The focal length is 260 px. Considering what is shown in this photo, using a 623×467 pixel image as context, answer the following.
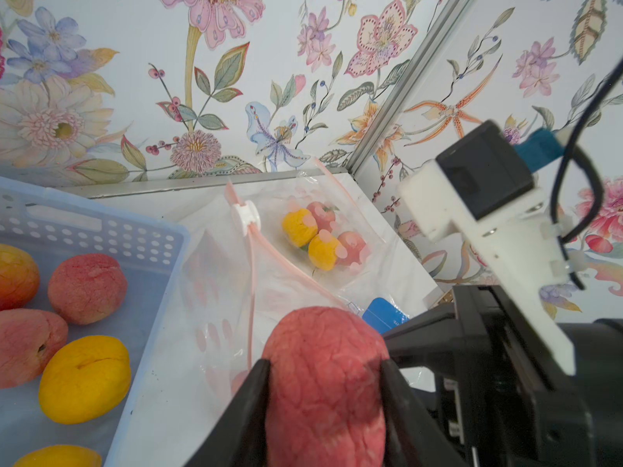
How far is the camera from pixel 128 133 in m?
0.408

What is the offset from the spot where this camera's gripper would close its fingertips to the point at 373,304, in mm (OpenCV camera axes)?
(96, 58, 322)

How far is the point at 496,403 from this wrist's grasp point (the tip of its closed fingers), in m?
0.071

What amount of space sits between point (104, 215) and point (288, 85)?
37.1 cm

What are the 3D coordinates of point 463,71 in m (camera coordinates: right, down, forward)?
(0.344, -0.345, 0.566)

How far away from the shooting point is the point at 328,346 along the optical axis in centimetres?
8.8

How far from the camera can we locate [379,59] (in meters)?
0.570

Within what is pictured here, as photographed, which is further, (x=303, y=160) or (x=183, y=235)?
(x=303, y=160)

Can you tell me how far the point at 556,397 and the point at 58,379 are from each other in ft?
1.064

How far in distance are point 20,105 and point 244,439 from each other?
449mm

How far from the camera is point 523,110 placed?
50.2 centimetres

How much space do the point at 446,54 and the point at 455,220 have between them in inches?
26.62

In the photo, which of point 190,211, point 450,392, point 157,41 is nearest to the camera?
point 450,392

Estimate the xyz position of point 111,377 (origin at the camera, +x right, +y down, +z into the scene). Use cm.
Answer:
(-17.3, 11.7, 24.0)

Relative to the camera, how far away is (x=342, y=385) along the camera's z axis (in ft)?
0.272

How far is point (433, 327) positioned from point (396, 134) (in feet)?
2.227

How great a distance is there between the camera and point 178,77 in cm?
39.2

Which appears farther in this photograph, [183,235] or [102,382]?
[183,235]

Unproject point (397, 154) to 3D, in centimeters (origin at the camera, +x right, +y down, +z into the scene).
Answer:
(24.4, -20.8, 71.9)

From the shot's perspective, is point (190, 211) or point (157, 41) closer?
point (157, 41)

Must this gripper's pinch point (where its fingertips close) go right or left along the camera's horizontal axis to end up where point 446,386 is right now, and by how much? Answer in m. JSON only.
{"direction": "right", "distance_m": 0.058}

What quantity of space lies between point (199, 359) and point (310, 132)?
503 millimetres

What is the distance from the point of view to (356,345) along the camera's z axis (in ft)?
0.292

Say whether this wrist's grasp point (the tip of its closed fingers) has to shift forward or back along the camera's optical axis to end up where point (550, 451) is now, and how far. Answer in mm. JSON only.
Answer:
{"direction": "back", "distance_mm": 19}

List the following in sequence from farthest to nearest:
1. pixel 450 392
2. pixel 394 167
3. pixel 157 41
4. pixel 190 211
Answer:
pixel 394 167, pixel 190 211, pixel 157 41, pixel 450 392

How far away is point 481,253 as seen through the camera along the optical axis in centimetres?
9.5

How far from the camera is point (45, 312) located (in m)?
0.257
